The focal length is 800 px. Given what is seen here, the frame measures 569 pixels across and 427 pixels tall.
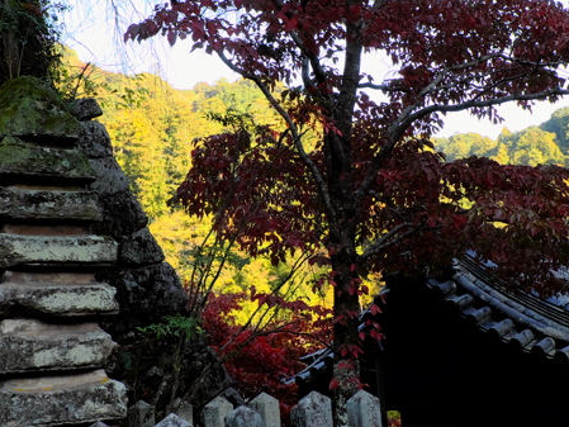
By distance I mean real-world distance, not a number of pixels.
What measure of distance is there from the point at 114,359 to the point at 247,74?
2.80m

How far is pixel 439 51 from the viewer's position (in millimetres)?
7140

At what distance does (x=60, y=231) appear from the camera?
18.5ft

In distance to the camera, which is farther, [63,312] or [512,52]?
[512,52]

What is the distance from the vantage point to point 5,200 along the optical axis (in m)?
5.42

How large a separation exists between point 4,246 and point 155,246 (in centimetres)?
261

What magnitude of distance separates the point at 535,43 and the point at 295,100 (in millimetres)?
2170

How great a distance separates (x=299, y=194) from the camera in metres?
7.46

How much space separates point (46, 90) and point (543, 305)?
5.97 m

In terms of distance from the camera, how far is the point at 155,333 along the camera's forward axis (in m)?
7.46

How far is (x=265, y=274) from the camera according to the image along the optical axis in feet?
63.5

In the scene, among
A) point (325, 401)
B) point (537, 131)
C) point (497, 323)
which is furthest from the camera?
point (537, 131)

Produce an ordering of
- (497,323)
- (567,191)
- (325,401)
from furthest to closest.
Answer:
(497,323), (567,191), (325,401)

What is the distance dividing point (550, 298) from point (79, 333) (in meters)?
6.02

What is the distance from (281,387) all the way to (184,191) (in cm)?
314

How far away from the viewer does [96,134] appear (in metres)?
8.01

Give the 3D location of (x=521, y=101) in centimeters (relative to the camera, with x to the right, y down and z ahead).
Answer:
(222, -104, 738)

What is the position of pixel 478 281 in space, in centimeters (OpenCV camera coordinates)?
(217, 76, 887)

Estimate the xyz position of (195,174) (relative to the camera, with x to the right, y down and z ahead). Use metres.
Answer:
(-0.84, -0.37, 7.56)

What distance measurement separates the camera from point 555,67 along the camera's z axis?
6964 mm

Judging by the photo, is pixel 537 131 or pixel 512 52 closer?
pixel 512 52

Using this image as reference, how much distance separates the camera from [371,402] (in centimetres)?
492
